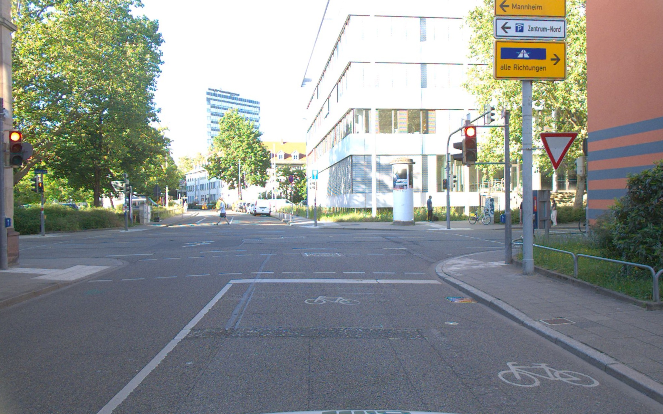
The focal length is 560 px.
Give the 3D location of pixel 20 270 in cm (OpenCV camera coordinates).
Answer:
(-770, 156, 1356)

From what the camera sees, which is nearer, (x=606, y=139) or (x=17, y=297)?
(x=17, y=297)

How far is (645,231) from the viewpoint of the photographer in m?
9.05

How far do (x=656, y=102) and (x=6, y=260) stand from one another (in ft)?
54.8

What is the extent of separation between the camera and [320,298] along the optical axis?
30.3 ft

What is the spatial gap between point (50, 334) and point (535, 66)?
9.62 metres

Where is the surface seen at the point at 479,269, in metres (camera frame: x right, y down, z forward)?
(3.25, 1.43, 12.75)

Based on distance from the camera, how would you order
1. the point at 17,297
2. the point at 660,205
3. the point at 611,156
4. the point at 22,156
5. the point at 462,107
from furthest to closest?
the point at 462,107 > the point at 611,156 > the point at 22,156 > the point at 17,297 > the point at 660,205

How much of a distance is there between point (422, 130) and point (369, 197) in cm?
729

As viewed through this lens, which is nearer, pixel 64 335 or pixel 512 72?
pixel 64 335

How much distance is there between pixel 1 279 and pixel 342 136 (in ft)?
139

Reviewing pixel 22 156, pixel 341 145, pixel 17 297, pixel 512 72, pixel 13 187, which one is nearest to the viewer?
pixel 17 297

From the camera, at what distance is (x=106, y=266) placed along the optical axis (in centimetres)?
1495

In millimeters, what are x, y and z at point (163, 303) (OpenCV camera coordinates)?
(-2817, 1542, 9078)

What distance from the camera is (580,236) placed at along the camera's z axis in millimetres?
13532

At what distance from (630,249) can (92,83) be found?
34136 millimetres

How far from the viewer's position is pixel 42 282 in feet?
38.2

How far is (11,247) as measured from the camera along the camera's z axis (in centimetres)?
1424

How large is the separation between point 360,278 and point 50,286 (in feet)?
20.4

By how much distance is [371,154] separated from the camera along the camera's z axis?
4725 cm

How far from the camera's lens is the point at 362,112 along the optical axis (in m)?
48.1

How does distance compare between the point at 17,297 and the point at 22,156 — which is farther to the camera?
the point at 22,156

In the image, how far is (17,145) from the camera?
13.5 metres
